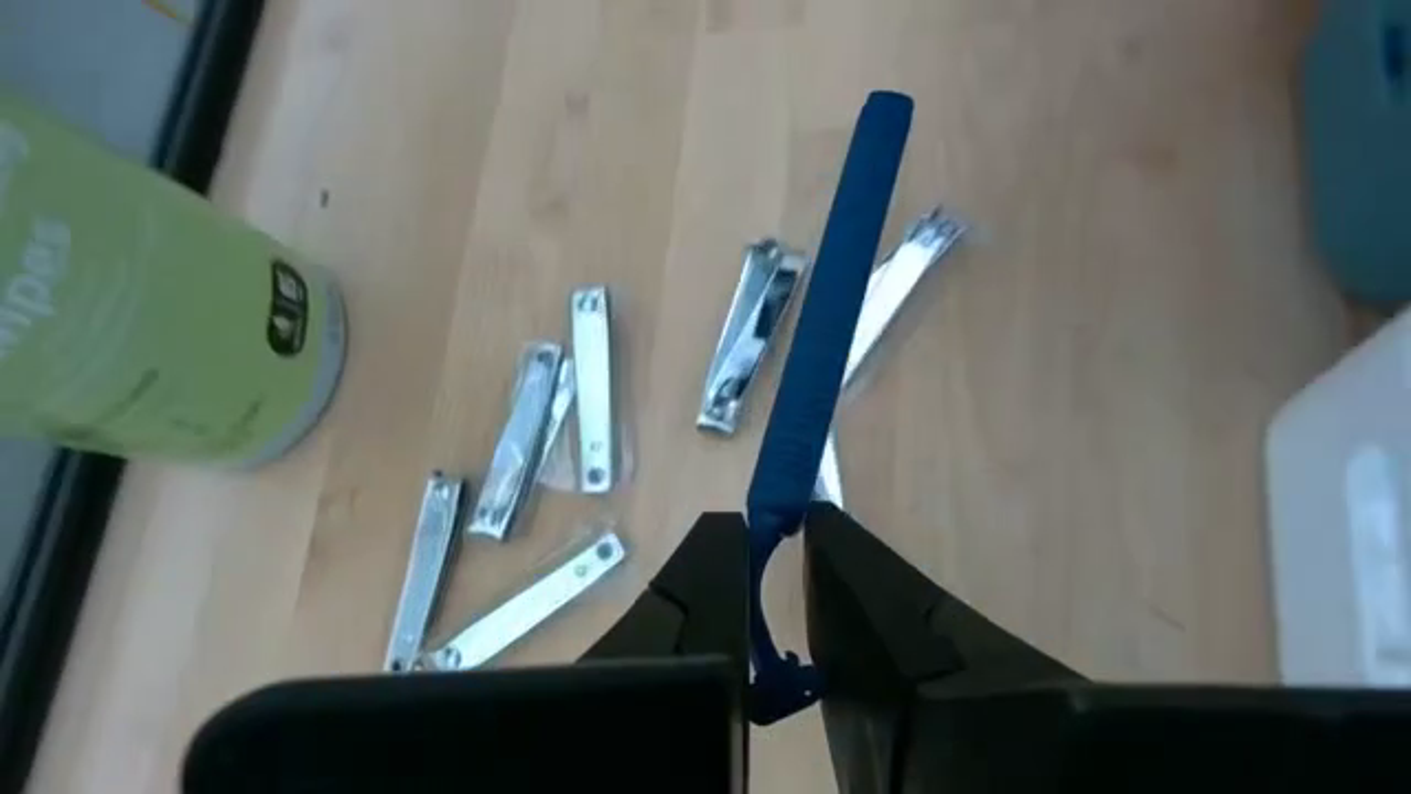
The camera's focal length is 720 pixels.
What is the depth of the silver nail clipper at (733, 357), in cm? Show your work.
Real span ~ 7.7 cm
Edge pixels: (703, 429), (780, 246)
Span in pixels = sqrt((780 - 703)**2 + (429 - 246)**2) = 199 px
Distance from the camera = focal length * real span / span in pixels = 720 * 7.7 / 199 = 27.9 cm
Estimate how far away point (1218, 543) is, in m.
0.222
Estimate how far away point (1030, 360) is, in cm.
24.8
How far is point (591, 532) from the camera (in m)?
0.271
